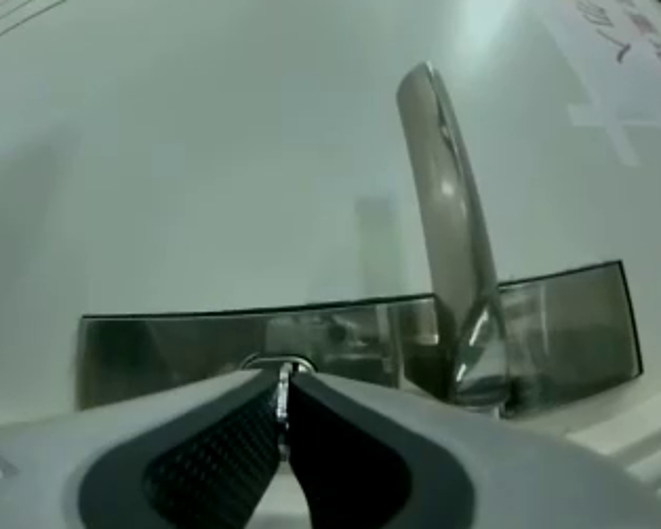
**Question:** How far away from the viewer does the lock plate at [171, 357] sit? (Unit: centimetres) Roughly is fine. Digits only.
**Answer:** 15

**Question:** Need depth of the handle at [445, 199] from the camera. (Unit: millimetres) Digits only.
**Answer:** 109

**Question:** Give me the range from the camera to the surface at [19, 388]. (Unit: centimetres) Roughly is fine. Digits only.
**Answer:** 15

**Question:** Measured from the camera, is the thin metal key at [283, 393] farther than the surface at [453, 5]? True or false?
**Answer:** False.

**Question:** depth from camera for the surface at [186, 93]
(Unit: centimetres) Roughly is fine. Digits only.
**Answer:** 20

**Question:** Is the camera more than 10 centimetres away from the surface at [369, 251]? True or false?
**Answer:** True.

